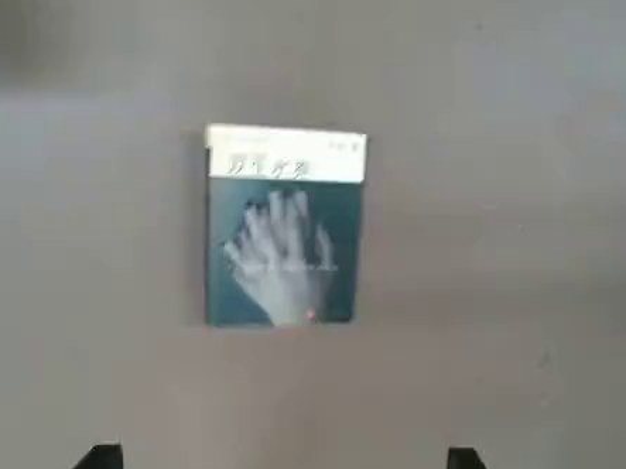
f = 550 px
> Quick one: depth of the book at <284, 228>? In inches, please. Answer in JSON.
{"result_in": 23.1}
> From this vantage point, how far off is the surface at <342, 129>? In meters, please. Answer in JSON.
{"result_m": 0.605}
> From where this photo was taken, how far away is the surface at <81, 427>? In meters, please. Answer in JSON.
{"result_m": 0.626}
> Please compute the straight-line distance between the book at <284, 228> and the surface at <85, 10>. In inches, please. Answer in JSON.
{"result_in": 11.6}
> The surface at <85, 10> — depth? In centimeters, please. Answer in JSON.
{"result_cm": 56.3}
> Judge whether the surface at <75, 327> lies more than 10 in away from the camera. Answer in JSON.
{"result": true}
